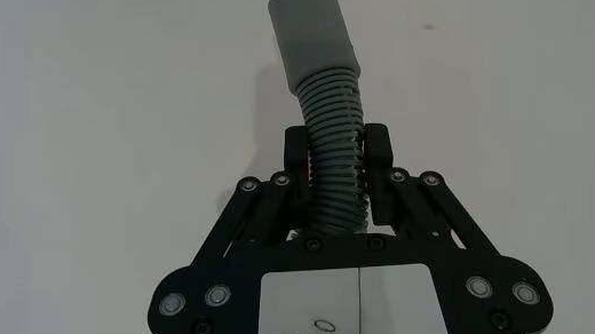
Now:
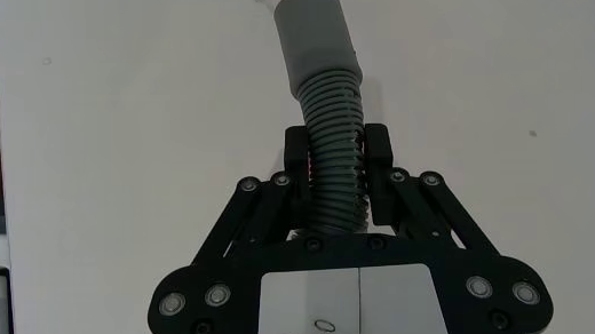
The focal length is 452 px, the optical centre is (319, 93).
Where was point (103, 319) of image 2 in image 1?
out of view
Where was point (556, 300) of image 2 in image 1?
[451, 178]
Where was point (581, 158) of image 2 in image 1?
[433, 35]
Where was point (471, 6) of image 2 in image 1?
out of view
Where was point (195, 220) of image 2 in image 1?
[33, 261]
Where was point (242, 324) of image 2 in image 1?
on the gripper
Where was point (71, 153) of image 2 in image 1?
out of view
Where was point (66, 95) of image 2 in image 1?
out of view
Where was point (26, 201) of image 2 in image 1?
out of view
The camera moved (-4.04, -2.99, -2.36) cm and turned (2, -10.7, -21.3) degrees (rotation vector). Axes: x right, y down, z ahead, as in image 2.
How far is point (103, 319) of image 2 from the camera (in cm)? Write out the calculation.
Match in image 1: out of view, so can't triangulate
Depth by eye ≈ 20.8 cm
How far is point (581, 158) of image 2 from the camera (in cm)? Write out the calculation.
Match in image 1: (433, 35)
Lens distortion: small
With the camera's turn undone = (433, 35) rotated by (-2, 10.7, 21.3) degrees = (538, 112)
Disparity in y = 112 − 158 = -46 px
Pixels from centre = 112 − 93 = 19 px
Depth = (focal length × move down − pixels from centre × move ahead) / disparity = (452 × (-2.99) − 19 × (-2.36)) / (-46) = (-1351.48 − (-44.84)) / (-46) = -1306.64 / (-46) = 28.4 cm
